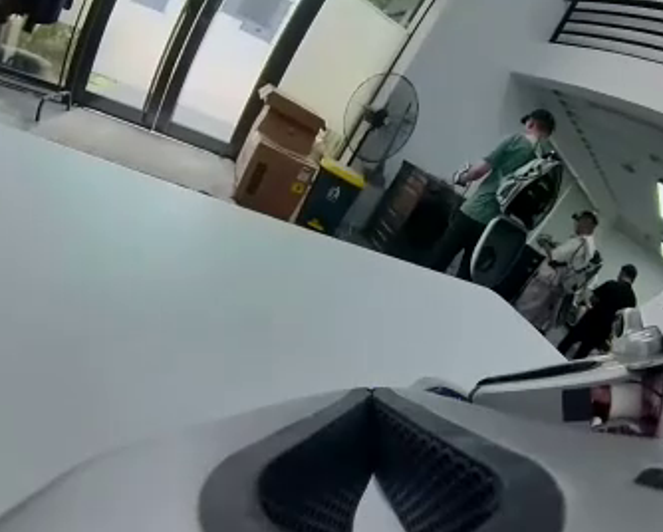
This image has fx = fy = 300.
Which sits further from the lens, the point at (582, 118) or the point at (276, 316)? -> the point at (582, 118)
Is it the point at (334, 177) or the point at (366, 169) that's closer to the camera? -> the point at (334, 177)
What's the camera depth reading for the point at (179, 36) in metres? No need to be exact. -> approx. 1.9 meters
